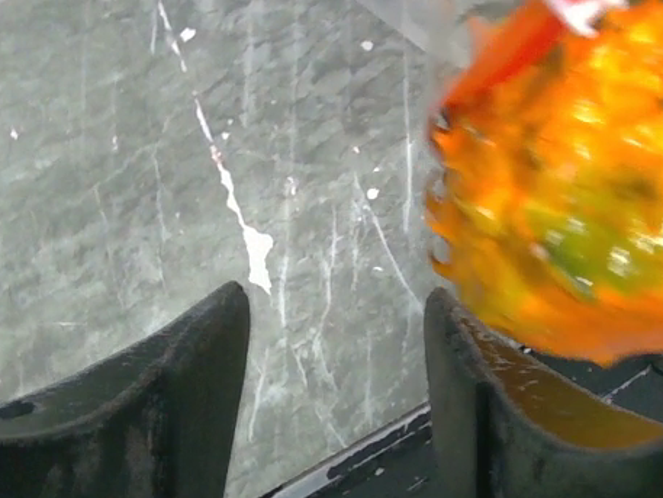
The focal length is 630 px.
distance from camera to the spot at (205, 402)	10.7 cm.
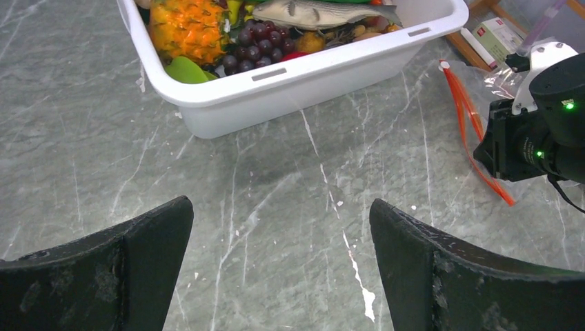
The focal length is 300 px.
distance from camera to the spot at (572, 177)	28.3 cm.
